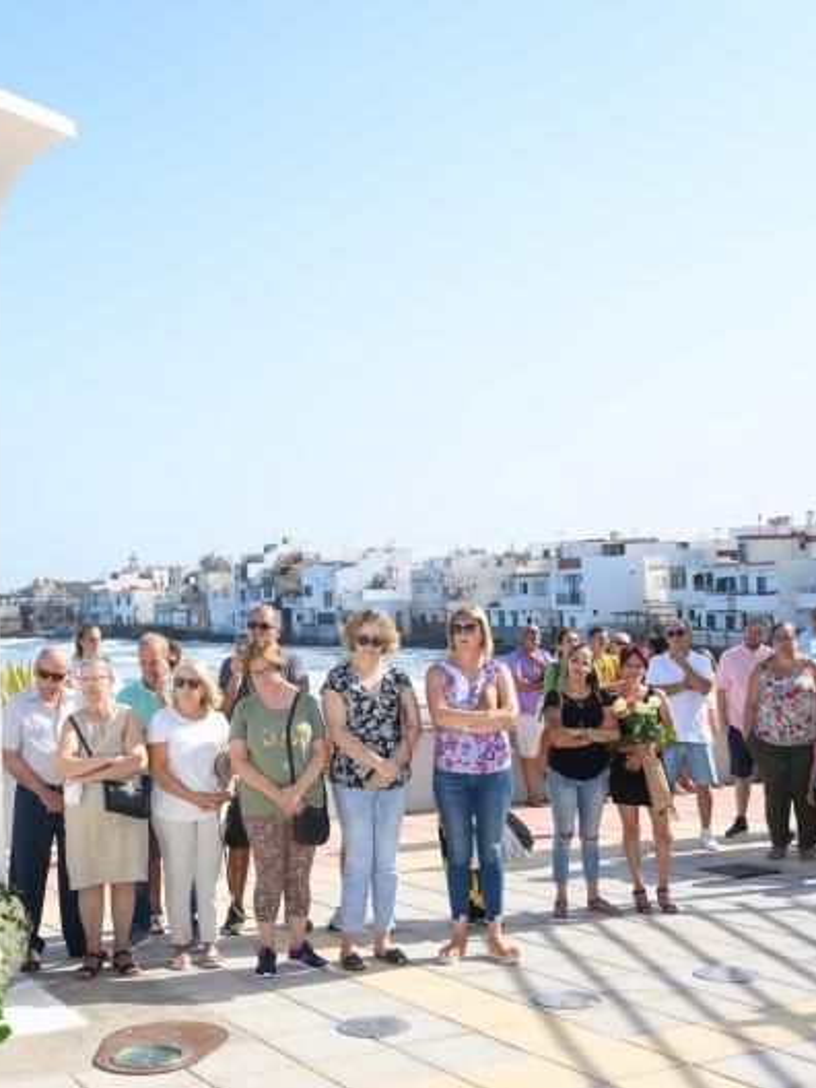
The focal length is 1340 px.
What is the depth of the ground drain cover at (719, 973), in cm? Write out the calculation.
Edge pixels: (692, 972), (752, 978)
Physical size: about 26.9 cm
Size in pixels = sqrt((752 - 692)^2 + (978 - 972)^2) = 60 px
Distance = focal length * physical size / size in pixels = 1340 * 26.9 / 60 = 600.8 cm
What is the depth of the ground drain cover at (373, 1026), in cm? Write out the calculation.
Edge pixels: (337, 1028), (408, 1028)
Physical size: about 28.4 cm
Size in pixels = 408 - 337 = 71 px
Distance = focal length * physical size / size in pixels = 1340 * 28.4 / 71 = 536.0 cm
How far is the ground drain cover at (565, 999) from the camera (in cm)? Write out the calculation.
Edge pixels: (532, 1001), (600, 998)
Physical size: about 29.0 cm
Size in pixels = sqrt((600 - 532)^2 + (1001 - 998)^2) = 68 px
Distance = focal length * physical size / size in pixels = 1340 * 29.0 / 68 = 571.5 cm
